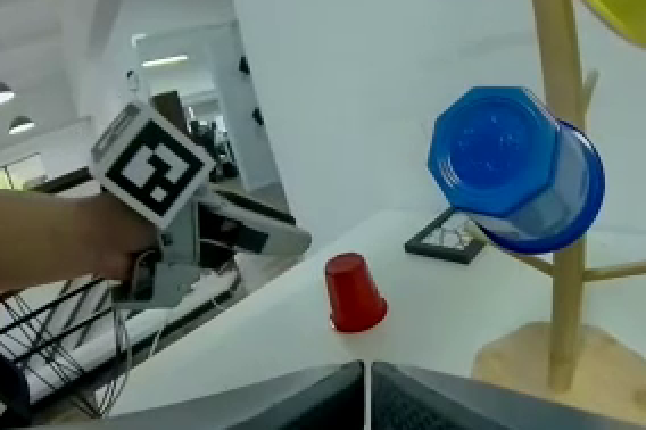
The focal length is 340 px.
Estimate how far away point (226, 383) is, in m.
0.345
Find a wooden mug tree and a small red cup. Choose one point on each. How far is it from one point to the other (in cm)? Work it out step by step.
Wooden mug tree: at (562, 326), depth ≈ 21.6 cm
Small red cup: at (355, 292), depth ≈ 38.4 cm
Gap in the image plane ≈ 15.5 cm
Depth gap = 38.4 - 21.6 = 16.8 cm
Distance = sqrt(gap in the image plane^2 + depth gap^2) = sqrt(15.5^2 + 16.8^2) = 22.9 cm
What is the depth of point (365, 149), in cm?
72.9
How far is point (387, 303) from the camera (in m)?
0.430
